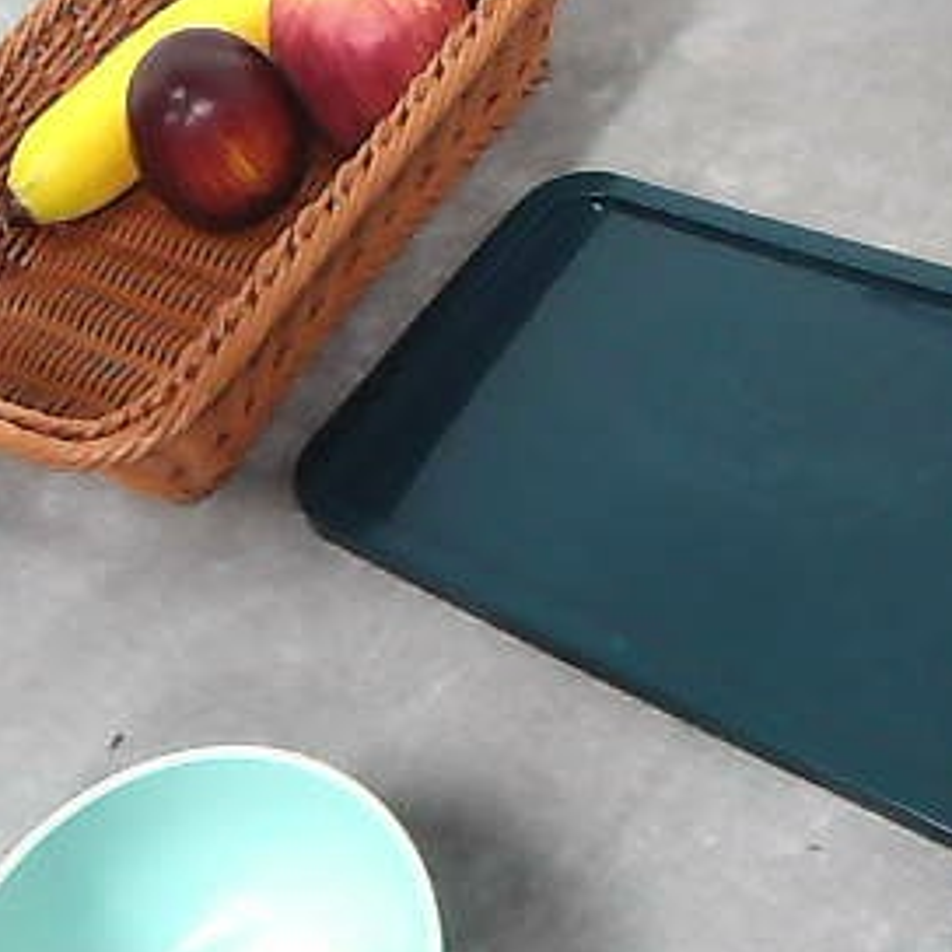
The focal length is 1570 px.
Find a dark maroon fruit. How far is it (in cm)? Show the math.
Position in the image: (211, 120)
Opposite edges: (144, 58), (285, 199)
Apparent span = √((285 − 144)² + (199 − 58)²) = 199 px
Real span ≈ 6.6 cm
Distance = focal length × real span / apparent span = 1570 × 6.6 / 199 = 52.1 cm
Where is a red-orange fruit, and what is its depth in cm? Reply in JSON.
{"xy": [362, 19], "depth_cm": 51.9}
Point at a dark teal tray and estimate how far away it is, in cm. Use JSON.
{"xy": [838, 502], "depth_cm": 42.8}
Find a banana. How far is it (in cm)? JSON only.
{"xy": [78, 155], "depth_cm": 56.0}
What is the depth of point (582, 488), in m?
0.457
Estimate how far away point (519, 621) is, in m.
0.429
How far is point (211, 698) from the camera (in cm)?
45.3
